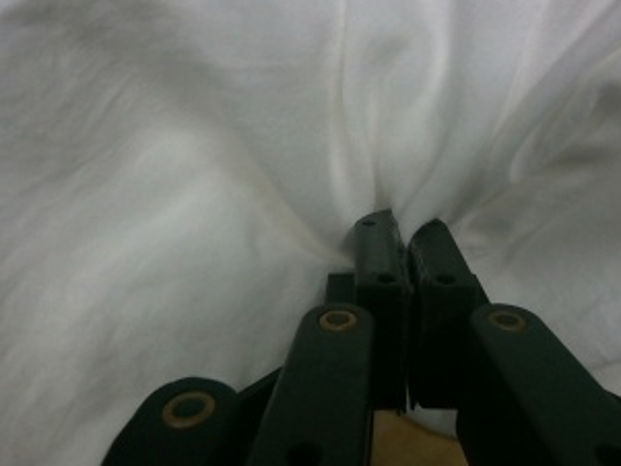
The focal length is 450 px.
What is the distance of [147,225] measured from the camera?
0.453 feet

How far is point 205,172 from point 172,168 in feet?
0.036

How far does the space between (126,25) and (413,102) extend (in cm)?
9.3

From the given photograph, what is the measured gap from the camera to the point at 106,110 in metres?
0.149

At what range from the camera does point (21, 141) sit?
0.488ft

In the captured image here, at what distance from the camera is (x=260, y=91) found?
0.135 metres

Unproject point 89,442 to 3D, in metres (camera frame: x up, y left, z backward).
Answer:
(-0.056, 0.058, -0.124)

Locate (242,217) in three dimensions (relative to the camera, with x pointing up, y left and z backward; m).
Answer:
(0.005, 0.020, -0.136)

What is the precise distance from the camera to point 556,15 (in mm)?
121

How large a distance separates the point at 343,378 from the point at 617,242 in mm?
108

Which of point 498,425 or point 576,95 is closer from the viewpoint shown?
point 498,425

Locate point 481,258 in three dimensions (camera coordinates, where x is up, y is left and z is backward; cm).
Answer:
(-0.8, -5.4, -13.7)

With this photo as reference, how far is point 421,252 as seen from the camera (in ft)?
0.311

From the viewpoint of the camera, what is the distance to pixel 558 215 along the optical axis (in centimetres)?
12.9

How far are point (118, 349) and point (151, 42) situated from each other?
3.68 inches

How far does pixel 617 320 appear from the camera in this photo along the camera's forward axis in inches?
4.50

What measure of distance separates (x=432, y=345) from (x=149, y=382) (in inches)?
3.32

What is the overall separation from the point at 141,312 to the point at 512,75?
0.410ft

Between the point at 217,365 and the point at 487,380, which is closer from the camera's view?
the point at 487,380

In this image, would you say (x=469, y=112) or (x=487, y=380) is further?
(x=469, y=112)

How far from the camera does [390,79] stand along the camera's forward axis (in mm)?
131
